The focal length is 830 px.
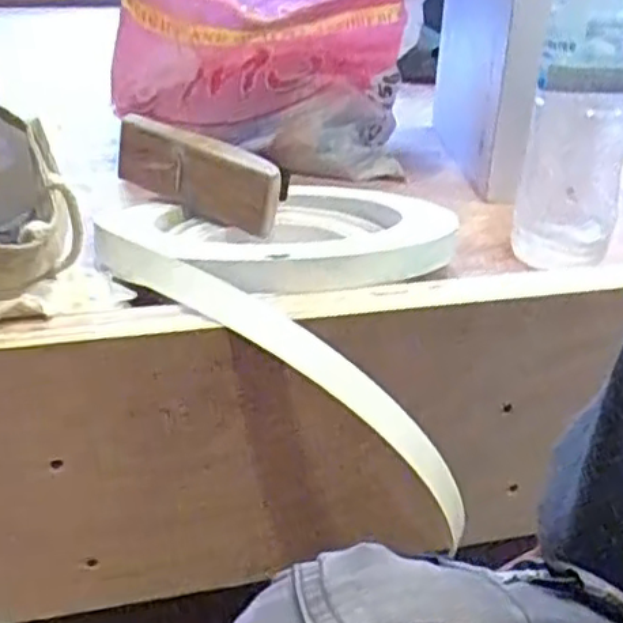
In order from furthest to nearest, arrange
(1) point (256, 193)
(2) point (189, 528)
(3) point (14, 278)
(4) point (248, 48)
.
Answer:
(4) point (248, 48) → (1) point (256, 193) → (2) point (189, 528) → (3) point (14, 278)

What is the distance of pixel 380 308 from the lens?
51.8 cm

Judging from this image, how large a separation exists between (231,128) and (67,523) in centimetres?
46.6

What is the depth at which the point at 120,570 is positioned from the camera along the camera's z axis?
21.13 inches

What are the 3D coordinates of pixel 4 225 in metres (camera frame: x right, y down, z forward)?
(-0.234, -0.066, 0.628)

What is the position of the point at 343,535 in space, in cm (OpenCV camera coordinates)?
(2.2, 15.4, 56.9)

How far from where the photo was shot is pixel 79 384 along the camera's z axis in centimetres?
46.6

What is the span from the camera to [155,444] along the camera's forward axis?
0.502 meters

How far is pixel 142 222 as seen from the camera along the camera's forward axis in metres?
0.670

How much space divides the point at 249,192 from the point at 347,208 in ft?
0.326

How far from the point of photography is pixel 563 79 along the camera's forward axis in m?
0.606

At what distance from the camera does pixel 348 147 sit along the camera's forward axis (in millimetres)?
874

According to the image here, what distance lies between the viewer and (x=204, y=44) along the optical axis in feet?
2.603

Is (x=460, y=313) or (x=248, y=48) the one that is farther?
(x=248, y=48)

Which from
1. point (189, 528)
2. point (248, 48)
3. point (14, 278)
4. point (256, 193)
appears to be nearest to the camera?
point (14, 278)

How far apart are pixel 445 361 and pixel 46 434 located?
25.1 cm

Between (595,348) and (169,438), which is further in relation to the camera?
(595,348)

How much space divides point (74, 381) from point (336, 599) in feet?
0.839

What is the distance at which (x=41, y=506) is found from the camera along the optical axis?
0.499 metres

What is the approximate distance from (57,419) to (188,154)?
10.62 inches

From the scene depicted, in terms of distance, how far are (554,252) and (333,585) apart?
1.528 feet

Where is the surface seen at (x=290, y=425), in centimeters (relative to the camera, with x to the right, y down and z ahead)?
(-1.3, 7.2, 52.2)

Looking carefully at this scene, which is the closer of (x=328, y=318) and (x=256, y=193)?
(x=328, y=318)
